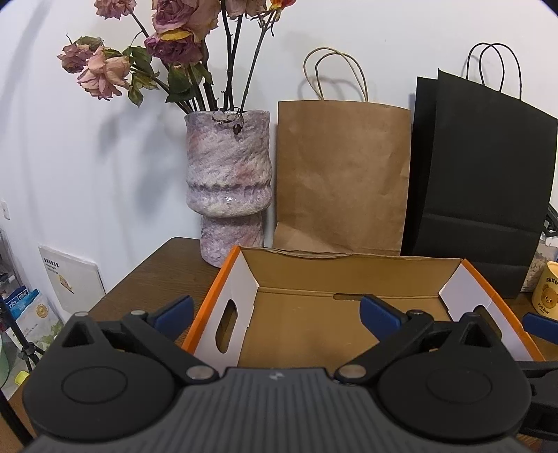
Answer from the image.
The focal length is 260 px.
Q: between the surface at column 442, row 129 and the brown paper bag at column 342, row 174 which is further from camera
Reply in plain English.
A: The brown paper bag at column 342, row 174 sits farther back.
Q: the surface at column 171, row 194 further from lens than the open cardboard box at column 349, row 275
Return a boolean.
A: true
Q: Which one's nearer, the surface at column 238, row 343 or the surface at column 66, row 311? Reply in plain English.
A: The nearer one is the surface at column 238, row 343.
